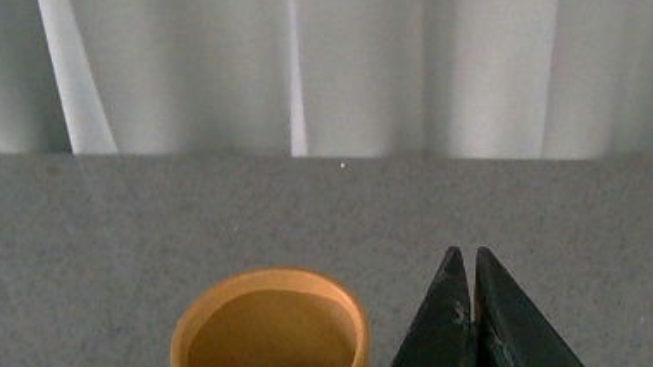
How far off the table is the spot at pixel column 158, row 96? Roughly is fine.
6 cm.
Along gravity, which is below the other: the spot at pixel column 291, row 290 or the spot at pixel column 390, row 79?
The spot at pixel column 390, row 79.
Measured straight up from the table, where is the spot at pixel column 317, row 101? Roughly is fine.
6 cm.
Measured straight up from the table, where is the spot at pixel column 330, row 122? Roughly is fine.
3 cm.
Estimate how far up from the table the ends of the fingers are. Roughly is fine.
29 cm.
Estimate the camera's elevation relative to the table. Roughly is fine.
36 cm.
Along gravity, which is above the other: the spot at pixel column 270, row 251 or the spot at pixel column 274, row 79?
The spot at pixel column 274, row 79.
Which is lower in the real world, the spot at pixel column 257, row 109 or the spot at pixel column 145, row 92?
The spot at pixel column 257, row 109.
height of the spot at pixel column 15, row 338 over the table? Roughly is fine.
0 cm.
